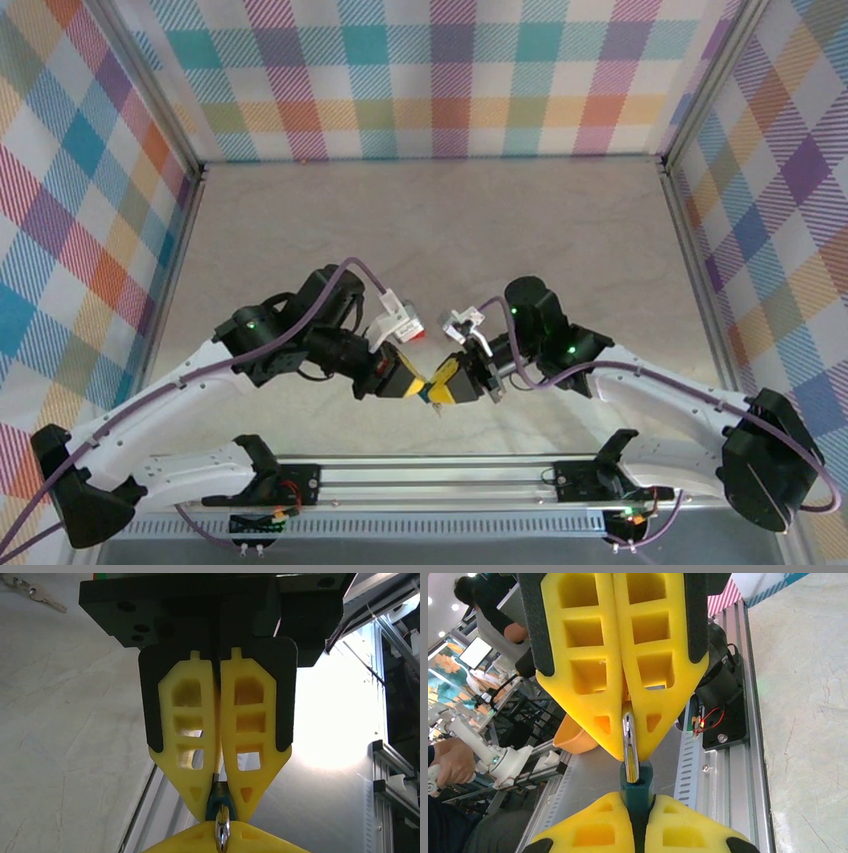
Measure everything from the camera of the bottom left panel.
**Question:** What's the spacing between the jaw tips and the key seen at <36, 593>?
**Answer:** 36.0 centimetres

